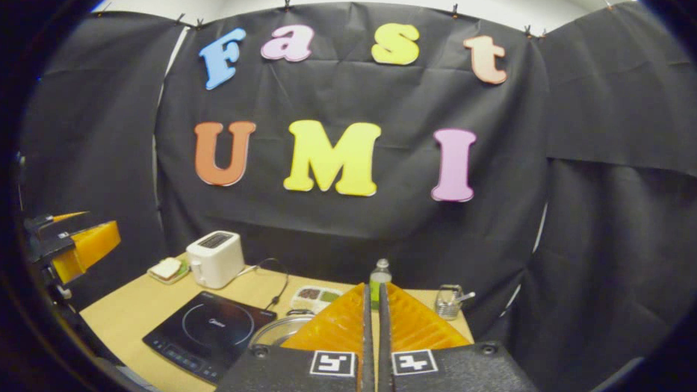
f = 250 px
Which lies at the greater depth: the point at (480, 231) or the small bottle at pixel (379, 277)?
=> the point at (480, 231)
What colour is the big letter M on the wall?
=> Bright yellow
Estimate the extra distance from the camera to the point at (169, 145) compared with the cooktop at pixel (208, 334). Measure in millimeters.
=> around 399mm
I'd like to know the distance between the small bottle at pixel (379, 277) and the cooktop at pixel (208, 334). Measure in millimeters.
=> around 509mm
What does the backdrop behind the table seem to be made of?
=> It seems to be made of black fabric sheets.
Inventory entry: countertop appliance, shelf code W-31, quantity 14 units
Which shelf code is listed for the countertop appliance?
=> The shelf code listed is W-31.
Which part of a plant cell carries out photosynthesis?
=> Photosynthesis takes place in the chloroplasts.
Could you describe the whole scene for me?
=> A wide-angle view shows a light wooden table with a toaster, a black cooktop, a bottle and a few other kitchen items, with orange gripper fingers reaching in from below. Behind it hangs a dark backdrop with colourful letters spelling "Fast UMI". Another orange-tipped gripper is visible on the left.
